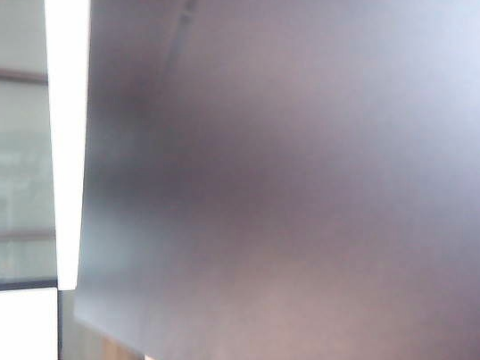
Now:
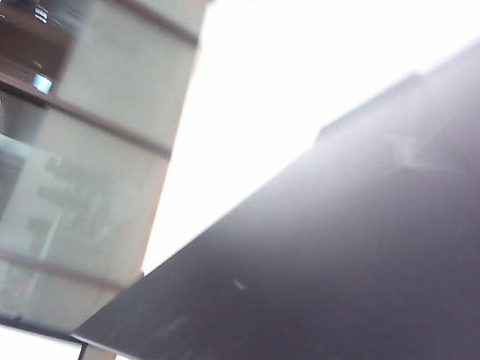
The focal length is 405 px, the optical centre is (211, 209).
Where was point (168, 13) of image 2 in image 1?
out of view
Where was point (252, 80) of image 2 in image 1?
out of view
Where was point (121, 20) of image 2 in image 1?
out of view
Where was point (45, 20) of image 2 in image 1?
out of view
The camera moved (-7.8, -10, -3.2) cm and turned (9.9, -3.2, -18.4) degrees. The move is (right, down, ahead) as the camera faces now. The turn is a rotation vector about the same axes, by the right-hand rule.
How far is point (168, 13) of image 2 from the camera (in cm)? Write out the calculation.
Match in image 1: out of view, so can't triangulate
Estimated depth ≈ 325.5 cm
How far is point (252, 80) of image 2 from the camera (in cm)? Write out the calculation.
Match in image 1: out of view, so can't triangulate
Estimated depth ≈ 55.5 cm
